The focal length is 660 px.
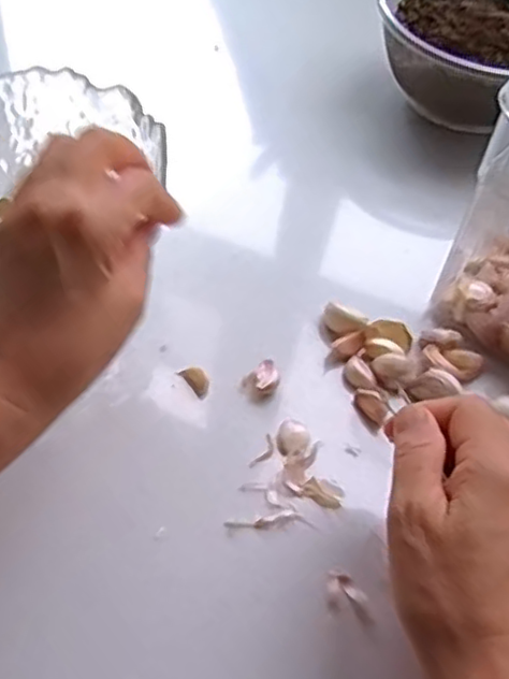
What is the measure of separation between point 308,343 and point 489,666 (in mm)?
229

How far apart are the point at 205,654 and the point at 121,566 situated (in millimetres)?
61

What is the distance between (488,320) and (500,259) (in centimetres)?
5.3

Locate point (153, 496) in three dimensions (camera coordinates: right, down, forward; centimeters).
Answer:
(-5.7, 8.8, 35.4)

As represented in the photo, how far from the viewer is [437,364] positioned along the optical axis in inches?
16.60

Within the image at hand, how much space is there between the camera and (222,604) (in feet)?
1.055

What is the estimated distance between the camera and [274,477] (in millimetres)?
370

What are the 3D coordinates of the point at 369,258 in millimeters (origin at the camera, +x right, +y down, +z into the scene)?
(167, -115, 1099)

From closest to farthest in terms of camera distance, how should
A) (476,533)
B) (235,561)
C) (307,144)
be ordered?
(476,533) < (235,561) < (307,144)

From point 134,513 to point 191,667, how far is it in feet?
0.280

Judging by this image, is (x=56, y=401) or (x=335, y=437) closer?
(x=56, y=401)

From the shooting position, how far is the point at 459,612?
25.4 centimetres

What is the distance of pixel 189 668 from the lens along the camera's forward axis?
0.987 ft

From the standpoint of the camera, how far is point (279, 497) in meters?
0.363

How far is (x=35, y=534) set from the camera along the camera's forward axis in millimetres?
327

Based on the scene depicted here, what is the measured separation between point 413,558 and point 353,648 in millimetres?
78

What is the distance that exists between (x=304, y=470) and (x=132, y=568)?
110mm

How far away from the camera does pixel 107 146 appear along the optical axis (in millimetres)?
320

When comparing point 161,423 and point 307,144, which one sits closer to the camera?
point 161,423

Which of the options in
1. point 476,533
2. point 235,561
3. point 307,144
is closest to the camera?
point 476,533

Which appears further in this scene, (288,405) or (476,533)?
(288,405)

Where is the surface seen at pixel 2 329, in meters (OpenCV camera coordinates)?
(-0.112, -0.004, 0.284)

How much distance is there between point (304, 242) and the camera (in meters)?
1.125
